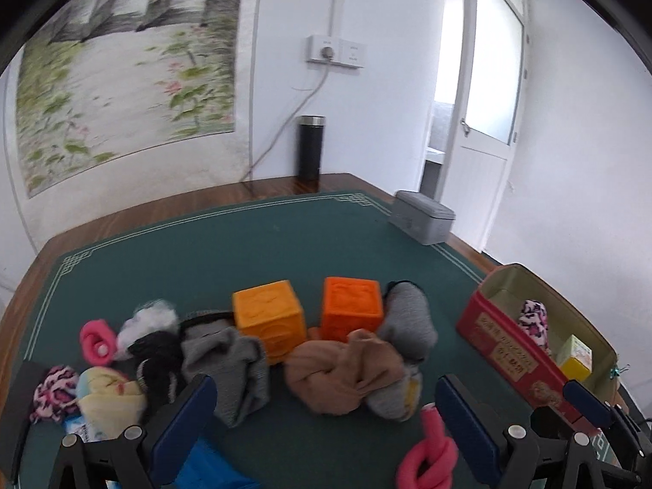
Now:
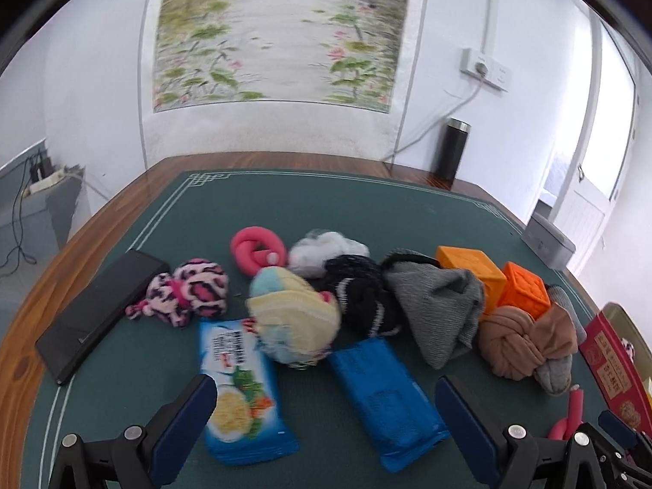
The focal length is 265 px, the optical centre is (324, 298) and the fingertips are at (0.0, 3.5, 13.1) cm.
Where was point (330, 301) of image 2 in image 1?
[124, 392]
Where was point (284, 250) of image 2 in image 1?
[113, 337]
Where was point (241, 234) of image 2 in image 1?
[84, 329]
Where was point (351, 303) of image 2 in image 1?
[150, 382]
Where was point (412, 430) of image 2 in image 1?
out of view
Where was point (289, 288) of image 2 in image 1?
[90, 392]
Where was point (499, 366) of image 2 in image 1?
[314, 407]
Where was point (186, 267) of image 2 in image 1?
[48, 378]
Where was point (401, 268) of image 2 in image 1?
[191, 334]
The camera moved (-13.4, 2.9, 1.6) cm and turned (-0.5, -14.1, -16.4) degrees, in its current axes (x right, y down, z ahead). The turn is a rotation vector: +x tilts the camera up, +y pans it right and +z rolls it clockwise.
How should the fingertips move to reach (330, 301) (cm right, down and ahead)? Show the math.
Same point in image 1: (124, 392)
Lens distortion: too large to triangulate
Depth by eye ≈ 16.9 cm
Right of the camera = (x − centre x) × depth ÷ focal length = (330 − 324) × 16.9 ÷ 265 = 0.4 cm
Down from the camera = (y − centre y) × depth ÷ focal length = (301 − 298) × 16.9 ÷ 265 = 0.2 cm
From the fingertips = (right, down, depth) − fingertips = (0.4, 0.2, 16.9) − (0.0, 3.5, 13.1) = (0.4, -3.3, 3.8) cm
Is that point where the fingertips would close? no
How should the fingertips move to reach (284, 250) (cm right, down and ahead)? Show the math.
Same point in image 1: (113, 337)
Lens distortion: too large to triangulate
Depth by eye ≈ 24.7 cm
Right of the camera ≈ -3.9 cm
Down from the camera ≈ -4.6 cm
From the fingertips = (right, down, depth) − fingertips = (-3.9, -4.6, 24.7) − (0.0, 3.5, 13.1) = (-3.9, -8.1, 11.6) cm
Is that point where the fingertips would close? no
